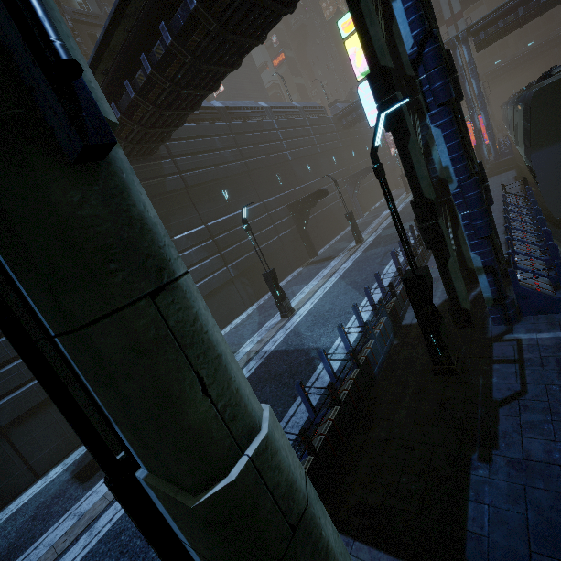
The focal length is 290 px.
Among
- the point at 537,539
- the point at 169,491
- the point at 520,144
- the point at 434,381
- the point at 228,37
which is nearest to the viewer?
the point at 169,491

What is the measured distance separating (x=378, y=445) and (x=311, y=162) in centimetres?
2768

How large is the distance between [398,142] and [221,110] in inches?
728

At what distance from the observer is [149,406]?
152 centimetres

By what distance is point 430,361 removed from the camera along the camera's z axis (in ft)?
23.8

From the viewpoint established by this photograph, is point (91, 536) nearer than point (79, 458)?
Yes

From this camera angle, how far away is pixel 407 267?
39.3 feet

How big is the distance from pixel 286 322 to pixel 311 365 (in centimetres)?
459

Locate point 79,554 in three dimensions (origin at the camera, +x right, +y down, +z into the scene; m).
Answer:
(-4.46, 6.05, 6.45)

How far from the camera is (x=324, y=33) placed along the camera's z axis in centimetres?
7643

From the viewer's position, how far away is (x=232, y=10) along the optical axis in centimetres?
806

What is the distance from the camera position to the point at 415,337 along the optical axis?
27.7ft

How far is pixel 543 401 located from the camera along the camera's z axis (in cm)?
516

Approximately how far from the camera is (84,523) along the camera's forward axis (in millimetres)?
7219

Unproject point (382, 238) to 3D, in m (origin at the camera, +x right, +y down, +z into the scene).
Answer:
(7.19, -2.97, 20.84)

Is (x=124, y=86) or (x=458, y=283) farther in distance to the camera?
(x=124, y=86)

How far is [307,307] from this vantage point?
14.5 meters

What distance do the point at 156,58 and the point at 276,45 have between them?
6778 cm

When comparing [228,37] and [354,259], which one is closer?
[228,37]

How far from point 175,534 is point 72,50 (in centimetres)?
325

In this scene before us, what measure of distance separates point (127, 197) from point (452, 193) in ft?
23.2

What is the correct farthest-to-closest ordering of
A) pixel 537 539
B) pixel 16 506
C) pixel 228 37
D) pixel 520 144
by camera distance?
1. pixel 520 144
2. pixel 16 506
3. pixel 228 37
4. pixel 537 539

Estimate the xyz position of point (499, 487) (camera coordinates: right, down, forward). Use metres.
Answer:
(3.15, 2.99, 4.28)
